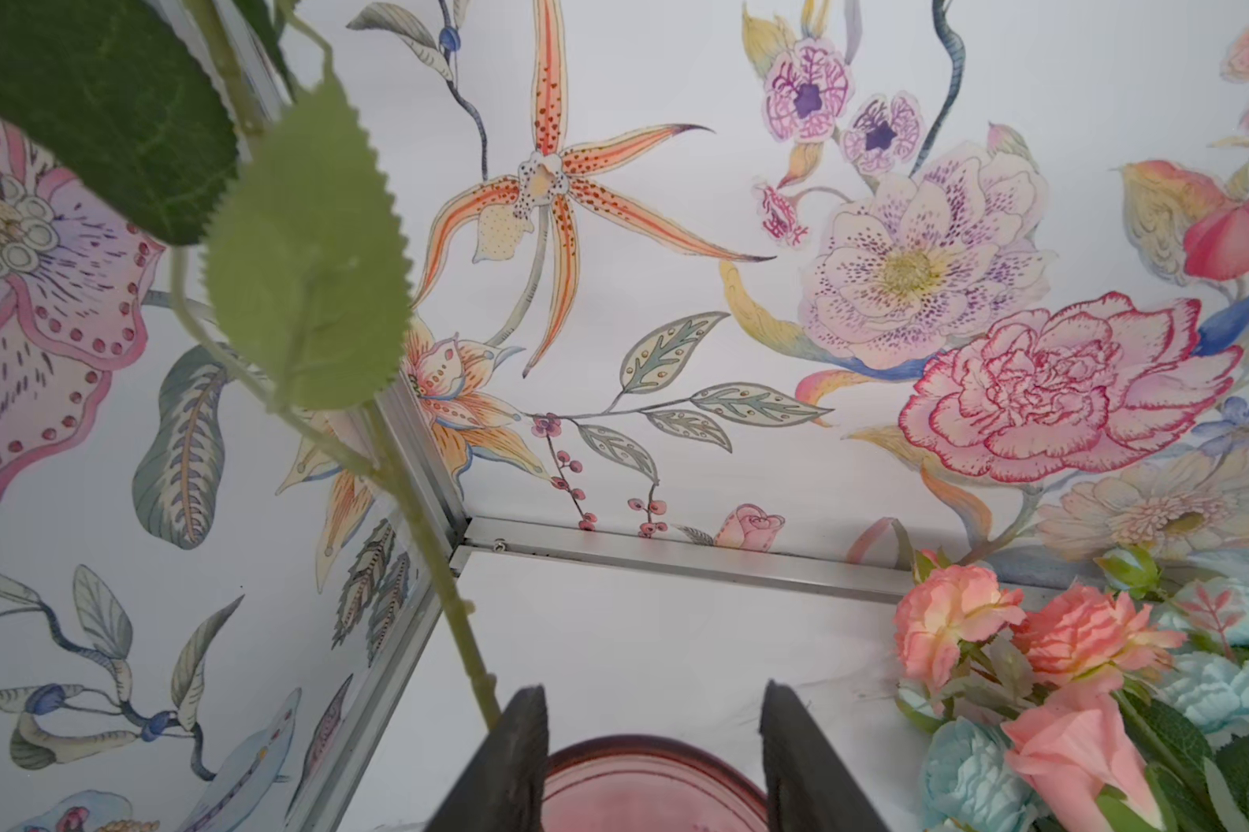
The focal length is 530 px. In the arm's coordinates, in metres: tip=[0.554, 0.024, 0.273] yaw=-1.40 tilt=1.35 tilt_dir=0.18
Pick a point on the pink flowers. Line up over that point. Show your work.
Pink flowers: at (1085, 630)
Where the gripper would land: (668, 812)
Error right in the picture ~ 0.205 m
Error up in the picture ~ 0.098 m
Picture right, in the arm's axes = (cos(yaw), sin(yaw)) = (cos(-1.40), sin(-1.40)) = (0.170, -0.985)
Picture up, in the arm's axes = (-sin(yaw), cos(yaw)) = (0.985, 0.170)
Move = error right * picture right + error up * picture up = 0.205 * (0.170, -0.985) + 0.098 * (0.985, 0.170) = (0.131, -0.185) m
New position = tip + move = (0.554, 0.024) + (0.131, -0.185) = (0.685, -0.161) m
Distance to move = sqrt(0.131**2 + (-0.185)**2) = 0.227 m
Lined up to begin with (within 0.02 m)? 0.227 >= 0.02, so no
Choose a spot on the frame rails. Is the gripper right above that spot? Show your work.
Frame rails: at (684, 560)
Where the gripper would land: (668, 812)
Error right in the picture ~ 0.009 m
Error up in the picture ~ 0.228 m
Picture right, in the arm's axes = (cos(yaw), sin(yaw)) = (cos(-1.40), sin(-1.40)) = (0.170, -0.985)
Picture up, in the arm's axes = (-sin(yaw), cos(yaw)) = (0.985, 0.170)
Move = error right * picture right + error up * picture up = 0.009 * (0.170, -0.985) + 0.228 * (0.985, 0.170) = (0.226, 0.030) m
New position = tip + move = (0.554, 0.024) + (0.226, 0.030) = (0.780, 0.054) m
Distance to move = sqrt(0.226**2 + 0.030**2) = 0.228 m
Lined up (within 0.02 m)? 0.228 >= 0.02, so no
